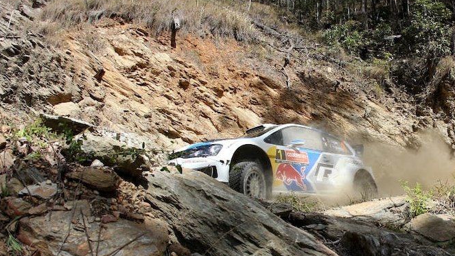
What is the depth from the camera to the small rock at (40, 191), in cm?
299.2
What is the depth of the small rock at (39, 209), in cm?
278.3
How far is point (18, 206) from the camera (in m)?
2.750
